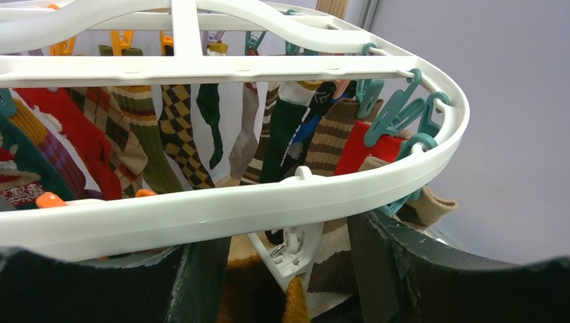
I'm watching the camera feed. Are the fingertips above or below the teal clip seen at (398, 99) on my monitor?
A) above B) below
B
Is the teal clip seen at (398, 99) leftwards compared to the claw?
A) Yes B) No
B
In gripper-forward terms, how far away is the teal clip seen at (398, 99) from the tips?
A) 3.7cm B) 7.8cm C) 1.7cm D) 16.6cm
B
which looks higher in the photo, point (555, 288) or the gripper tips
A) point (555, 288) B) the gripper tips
B
